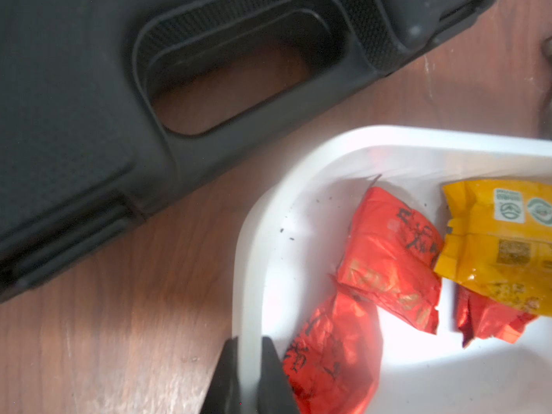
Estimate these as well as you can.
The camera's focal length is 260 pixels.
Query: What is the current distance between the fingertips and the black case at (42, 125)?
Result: The gap is 3.5 inches.
